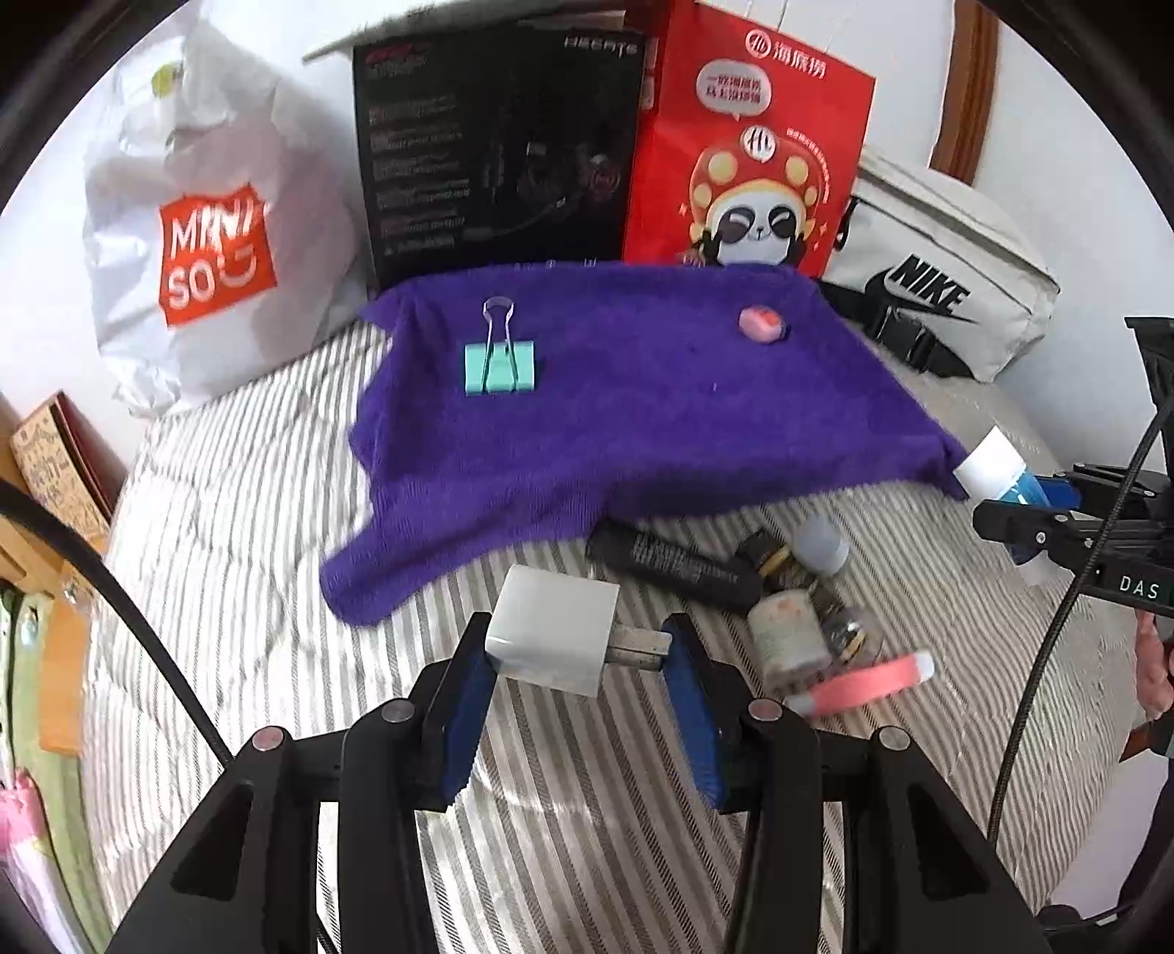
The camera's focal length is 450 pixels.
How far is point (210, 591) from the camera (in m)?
0.174
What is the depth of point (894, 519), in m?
0.226
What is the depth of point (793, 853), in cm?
4.3
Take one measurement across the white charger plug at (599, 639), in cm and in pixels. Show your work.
True size ≈ 4.4 cm
Edge pixels: (492, 615), (666, 654)
Apparent size = √((666 − 492)² + (654 − 615)²) = 178 px
